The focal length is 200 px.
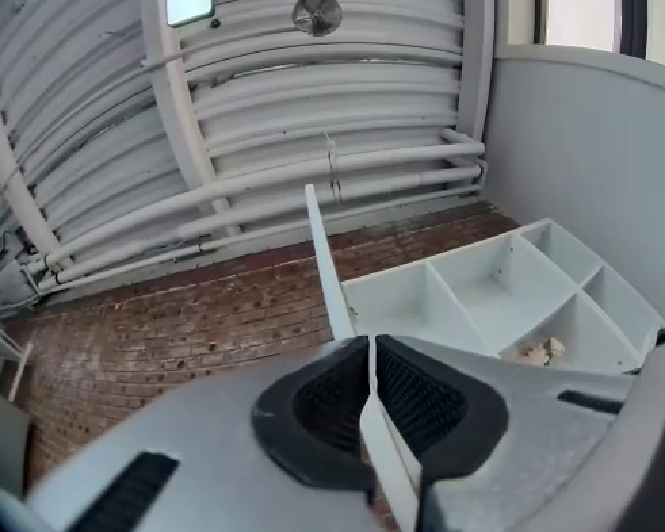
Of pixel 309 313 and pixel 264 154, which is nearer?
pixel 309 313

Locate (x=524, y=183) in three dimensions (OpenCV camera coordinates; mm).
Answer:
(1206, -496, 876)

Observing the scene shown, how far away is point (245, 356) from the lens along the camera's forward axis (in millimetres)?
801

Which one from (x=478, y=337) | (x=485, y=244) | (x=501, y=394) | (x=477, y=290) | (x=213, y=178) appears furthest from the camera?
(x=213, y=178)

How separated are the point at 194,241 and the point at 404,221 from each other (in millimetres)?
1313

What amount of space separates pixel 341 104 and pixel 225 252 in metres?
1.20

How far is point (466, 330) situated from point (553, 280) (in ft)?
1.33

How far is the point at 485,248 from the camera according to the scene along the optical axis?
0.61 m

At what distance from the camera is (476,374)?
0.190 ft

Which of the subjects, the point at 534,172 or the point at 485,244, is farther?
the point at 534,172

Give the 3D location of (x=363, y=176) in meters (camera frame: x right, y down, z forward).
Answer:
(0.191, -0.580, 1.232)

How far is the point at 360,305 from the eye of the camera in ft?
2.15

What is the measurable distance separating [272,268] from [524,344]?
1143 millimetres

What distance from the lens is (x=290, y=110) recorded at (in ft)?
3.38

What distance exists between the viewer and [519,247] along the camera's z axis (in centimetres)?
57.0

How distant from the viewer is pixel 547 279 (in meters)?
0.47

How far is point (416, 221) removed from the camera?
122.7cm

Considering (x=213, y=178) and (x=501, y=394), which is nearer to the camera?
(x=501, y=394)

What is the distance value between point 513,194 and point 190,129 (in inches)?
80.84

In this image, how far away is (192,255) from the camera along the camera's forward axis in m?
1.25

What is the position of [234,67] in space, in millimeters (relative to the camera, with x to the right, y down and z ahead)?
(-601, -1056, 792)

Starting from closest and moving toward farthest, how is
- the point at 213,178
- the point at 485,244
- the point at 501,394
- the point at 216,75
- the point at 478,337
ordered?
the point at 501,394, the point at 478,337, the point at 485,244, the point at 216,75, the point at 213,178

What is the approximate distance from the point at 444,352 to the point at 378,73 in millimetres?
1498
